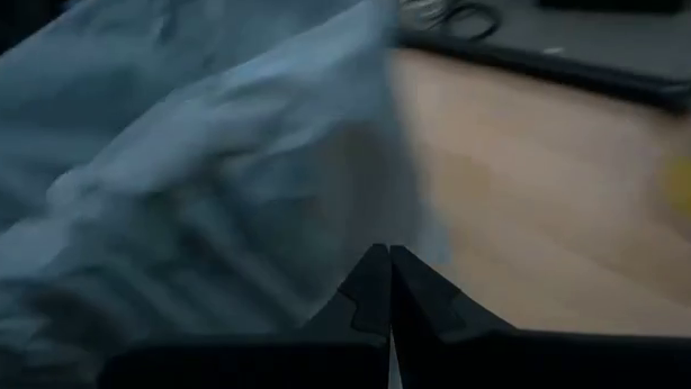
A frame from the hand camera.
What's the distance from my viewpoint to point column 448, row 219? Reply in plain English.
The camera is separated from point column 448, row 219 by 373 mm.
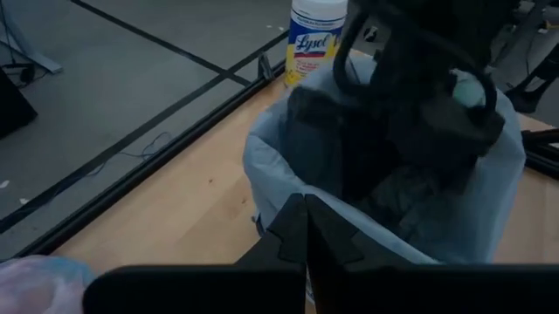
What's the distance from my viewpoint to point column 129, row 120? Reply in plain English.
The camera is separated from point column 129, row 120 by 1829 mm.
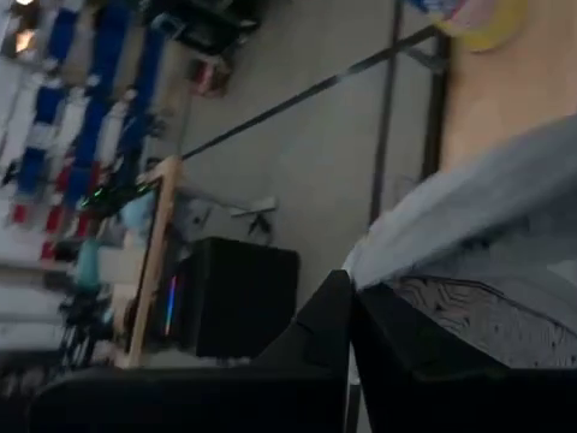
What's the distance from my viewpoint to point column 122, row 184? Reply in plain English.
The camera is separated from point column 122, row 184 by 2560 mm.
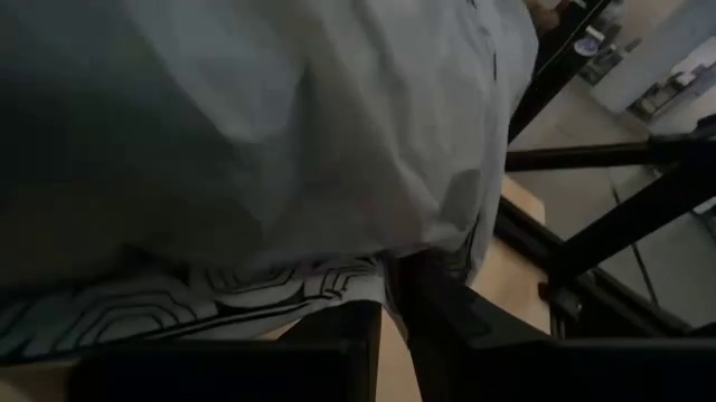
What's the distance from my viewpoint to point column 351, row 319? Reply in plain English.
The camera is separated from point column 351, row 319 by 64 mm.
